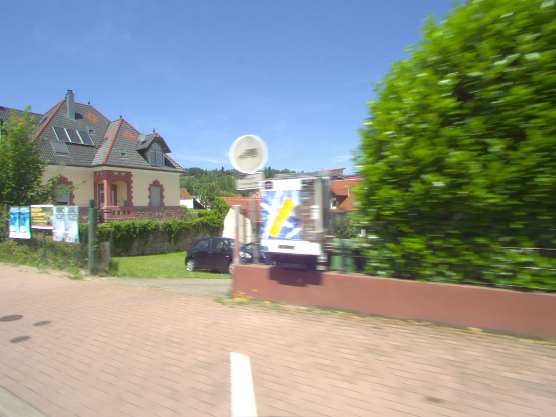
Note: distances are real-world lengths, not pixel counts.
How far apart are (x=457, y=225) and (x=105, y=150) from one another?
34961mm

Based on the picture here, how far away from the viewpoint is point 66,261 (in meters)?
8.45

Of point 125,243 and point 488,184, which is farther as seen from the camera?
point 125,243

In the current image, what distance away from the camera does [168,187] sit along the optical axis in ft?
121

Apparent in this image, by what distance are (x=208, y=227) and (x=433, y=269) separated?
99.2ft

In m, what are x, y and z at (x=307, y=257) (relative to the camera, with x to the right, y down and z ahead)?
(0.40, 0.66, 4.76)

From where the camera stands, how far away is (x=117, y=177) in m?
32.2

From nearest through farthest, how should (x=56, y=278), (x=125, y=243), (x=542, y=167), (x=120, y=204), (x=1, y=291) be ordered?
(x=542, y=167), (x=1, y=291), (x=56, y=278), (x=125, y=243), (x=120, y=204)

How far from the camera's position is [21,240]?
9.99 meters

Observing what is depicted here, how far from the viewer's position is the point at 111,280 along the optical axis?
736 cm

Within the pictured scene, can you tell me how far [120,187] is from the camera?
113 feet

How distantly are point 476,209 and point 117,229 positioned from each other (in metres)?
26.3

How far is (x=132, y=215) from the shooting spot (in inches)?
1311

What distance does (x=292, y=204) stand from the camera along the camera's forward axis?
15.6ft

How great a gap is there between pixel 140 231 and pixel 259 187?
24.5 m

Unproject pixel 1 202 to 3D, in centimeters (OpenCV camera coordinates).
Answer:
(-852, -17, 1036)

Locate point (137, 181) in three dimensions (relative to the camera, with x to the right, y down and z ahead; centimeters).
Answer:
(-1403, -254, 3389)

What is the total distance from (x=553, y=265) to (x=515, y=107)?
65.0 inches

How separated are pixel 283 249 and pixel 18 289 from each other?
537cm

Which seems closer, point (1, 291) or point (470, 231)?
point (470, 231)

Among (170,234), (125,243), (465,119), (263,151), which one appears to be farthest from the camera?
(170,234)

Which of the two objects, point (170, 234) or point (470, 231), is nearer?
point (470, 231)

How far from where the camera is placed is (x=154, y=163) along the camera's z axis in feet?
117
